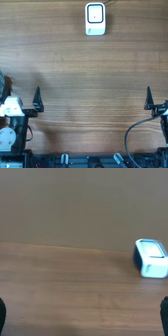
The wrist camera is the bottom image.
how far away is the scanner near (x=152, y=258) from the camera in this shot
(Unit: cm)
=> 46.8
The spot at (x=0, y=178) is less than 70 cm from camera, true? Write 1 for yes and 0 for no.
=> 1
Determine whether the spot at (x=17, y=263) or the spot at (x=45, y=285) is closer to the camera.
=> spot at (x=45, y=285)
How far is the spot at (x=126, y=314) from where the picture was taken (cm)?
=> 33.7
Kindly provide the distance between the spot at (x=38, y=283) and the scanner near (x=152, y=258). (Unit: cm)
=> 34.7
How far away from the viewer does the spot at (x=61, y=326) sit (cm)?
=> 29.6
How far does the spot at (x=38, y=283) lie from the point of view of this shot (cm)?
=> 40.6
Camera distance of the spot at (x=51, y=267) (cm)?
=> 48.4
